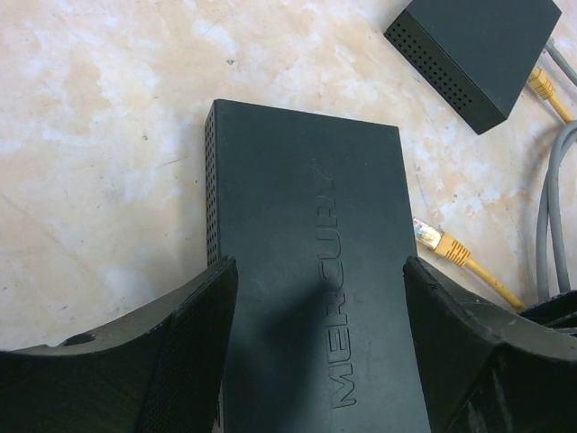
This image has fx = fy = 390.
<question>How far off is pixel [203, 43] from whoever took this picture, in cm? A rough figure will do. Answer in JSON.</question>
<answer>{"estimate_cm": 21}</answer>
<question>What's the distance from my viewpoint to pixel [453, 133], in cm? A rough figure will do. Answer in JSON.</question>
<answer>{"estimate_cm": 26}</answer>
<question>Calculate the distance from pixel [477, 238] to pixel [250, 383]. (in cm) A rough figure will do. Answer in JSON.</question>
<answer>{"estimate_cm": 17}</answer>
<question>What distance separates pixel [477, 238] from the camera, in cm? A rough figure will do. Answer in JSON.</question>
<answer>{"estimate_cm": 24}</answer>
<question>Depth of pixel [145, 131] from the viewer, in cm? A rough figure will do. Answer in JSON.</question>
<answer>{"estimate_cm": 19}</answer>
<question>Give the depth of pixel [140, 101] relative to the camera. (in cm) A rough figure will do. Answer in JSON.</question>
<answer>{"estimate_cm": 19}</answer>
